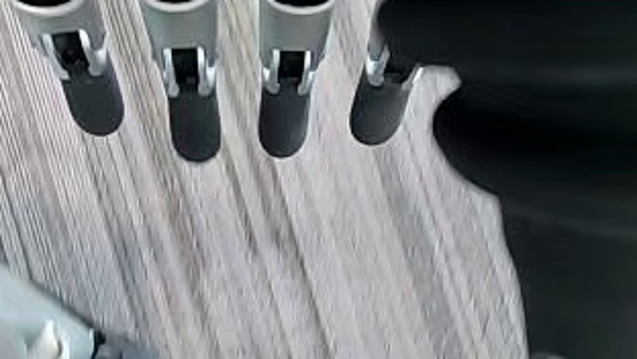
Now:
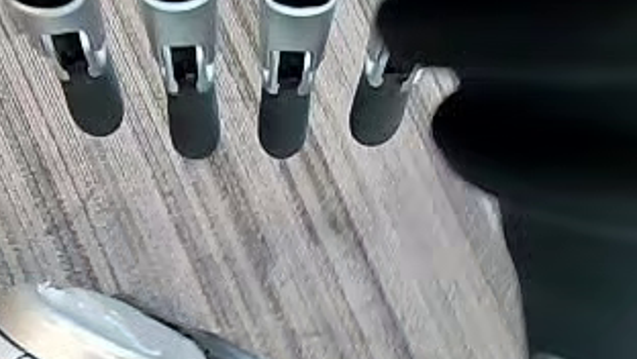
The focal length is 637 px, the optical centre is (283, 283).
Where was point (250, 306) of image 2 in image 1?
[174, 314]
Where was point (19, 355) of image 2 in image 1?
moved
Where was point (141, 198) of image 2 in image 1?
[70, 182]
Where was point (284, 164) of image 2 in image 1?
[232, 168]
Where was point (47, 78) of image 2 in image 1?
out of view
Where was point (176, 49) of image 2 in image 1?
on the gripper
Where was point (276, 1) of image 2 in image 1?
on the gripper
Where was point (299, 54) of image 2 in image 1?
on the gripper
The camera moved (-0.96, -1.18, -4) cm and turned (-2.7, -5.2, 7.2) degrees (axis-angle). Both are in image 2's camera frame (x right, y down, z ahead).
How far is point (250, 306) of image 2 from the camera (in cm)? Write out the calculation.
In image 1: (174, 314)
Lens distortion: small
With the camera's turn undone = (174, 314) rotated by (2.7, 5.2, -7.2) degrees = (236, 293)
Disparity in x = 236 − 250 = -14 px
Pixels from centre = 236 − 283 = -47 px
Depth = (focal length × move right − pixels from centre × move ahead) / disparity = (637 × (-0.96) − (-47) × (-4)) / (-14) = (-611.52 − 188) / (-14) = -799.52 / (-14) = 57.1 cm
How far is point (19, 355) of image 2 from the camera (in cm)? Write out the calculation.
In image 1: it moved, so can't triangulate
Estimated depth ≈ 24.3 cm
